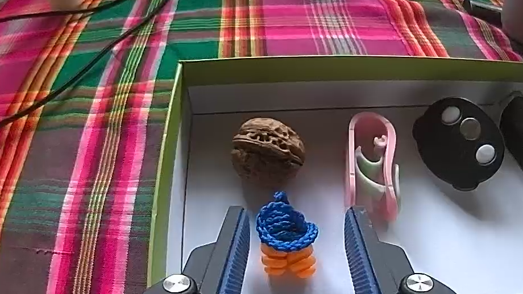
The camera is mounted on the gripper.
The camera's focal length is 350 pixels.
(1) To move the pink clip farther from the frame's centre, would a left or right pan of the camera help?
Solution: Left
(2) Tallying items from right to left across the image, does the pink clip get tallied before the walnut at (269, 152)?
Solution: Yes
